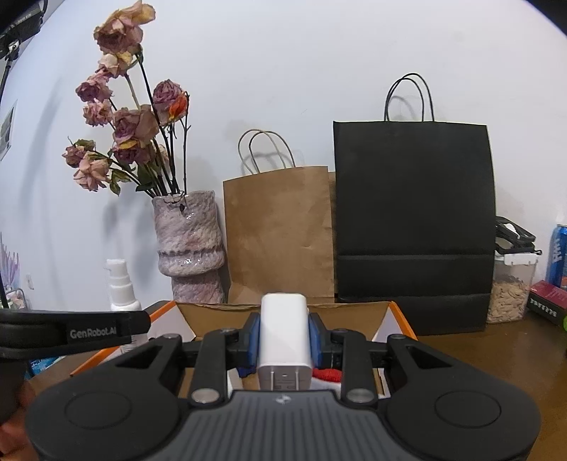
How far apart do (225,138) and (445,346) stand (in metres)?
0.553

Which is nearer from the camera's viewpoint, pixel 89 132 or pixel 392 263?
pixel 392 263

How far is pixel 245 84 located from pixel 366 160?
1.047 feet

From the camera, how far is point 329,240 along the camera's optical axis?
1.388ft

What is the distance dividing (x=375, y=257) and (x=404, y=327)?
128mm

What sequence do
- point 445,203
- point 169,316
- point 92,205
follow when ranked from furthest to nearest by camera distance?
1. point 92,205
2. point 169,316
3. point 445,203

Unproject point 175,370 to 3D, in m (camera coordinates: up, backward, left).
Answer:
(-0.038, -0.076, 0.036)

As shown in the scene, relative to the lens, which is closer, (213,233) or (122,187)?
(213,233)

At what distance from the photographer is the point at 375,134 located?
33.8 cm

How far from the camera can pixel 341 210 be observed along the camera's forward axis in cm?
36.8

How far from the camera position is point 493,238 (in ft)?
0.992

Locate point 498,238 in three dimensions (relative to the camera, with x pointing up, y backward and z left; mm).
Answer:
(28, -316, -341)

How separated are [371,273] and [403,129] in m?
0.219

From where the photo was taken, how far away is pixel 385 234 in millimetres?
357

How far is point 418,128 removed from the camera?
1.036 ft

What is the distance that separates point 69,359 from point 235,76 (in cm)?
63.8

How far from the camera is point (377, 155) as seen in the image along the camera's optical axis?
0.342 meters

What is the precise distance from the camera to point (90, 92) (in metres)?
0.283

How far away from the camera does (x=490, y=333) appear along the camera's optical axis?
0.316 m

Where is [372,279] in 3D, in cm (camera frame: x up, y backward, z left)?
(-3.5, -37.1, -13.0)

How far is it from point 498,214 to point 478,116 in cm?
19.8

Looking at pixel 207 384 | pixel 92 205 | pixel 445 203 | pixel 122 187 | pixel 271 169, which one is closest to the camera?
pixel 207 384

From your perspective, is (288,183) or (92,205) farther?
(92,205)
